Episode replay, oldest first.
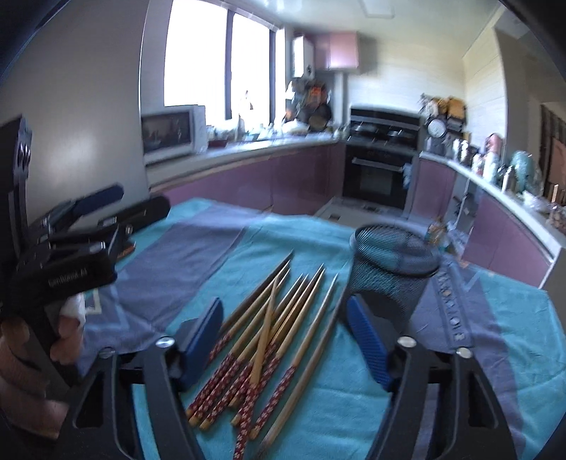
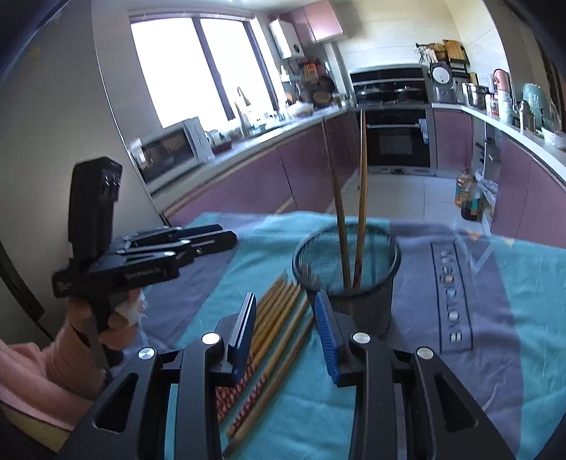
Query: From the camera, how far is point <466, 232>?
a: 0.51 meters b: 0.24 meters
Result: b
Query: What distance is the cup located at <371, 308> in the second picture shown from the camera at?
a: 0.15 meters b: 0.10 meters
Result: a
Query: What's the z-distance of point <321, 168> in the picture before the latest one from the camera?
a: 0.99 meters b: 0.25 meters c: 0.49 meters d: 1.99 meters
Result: d
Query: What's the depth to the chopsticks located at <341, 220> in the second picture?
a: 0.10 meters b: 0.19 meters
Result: b
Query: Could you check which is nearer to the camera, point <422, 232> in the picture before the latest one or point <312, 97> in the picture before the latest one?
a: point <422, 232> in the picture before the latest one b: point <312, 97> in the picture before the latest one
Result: a
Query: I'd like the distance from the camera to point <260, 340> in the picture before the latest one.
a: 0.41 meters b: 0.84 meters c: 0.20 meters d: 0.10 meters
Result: c
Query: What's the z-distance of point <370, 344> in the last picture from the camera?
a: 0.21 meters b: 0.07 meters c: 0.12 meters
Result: b
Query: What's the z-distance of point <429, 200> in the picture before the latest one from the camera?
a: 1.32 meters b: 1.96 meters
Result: b
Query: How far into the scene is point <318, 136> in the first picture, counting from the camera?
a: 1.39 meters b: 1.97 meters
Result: b
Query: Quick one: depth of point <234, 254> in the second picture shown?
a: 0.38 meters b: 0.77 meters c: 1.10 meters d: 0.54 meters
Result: a
